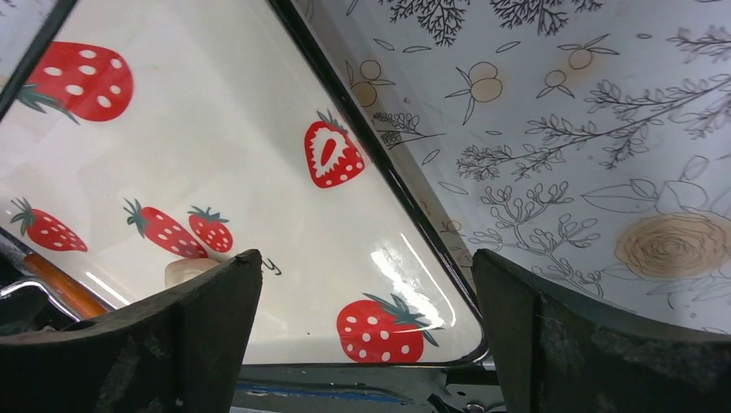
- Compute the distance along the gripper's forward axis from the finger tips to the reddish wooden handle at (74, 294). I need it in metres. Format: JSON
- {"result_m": 0.098}
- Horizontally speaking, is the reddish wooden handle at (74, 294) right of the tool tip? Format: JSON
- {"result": false}
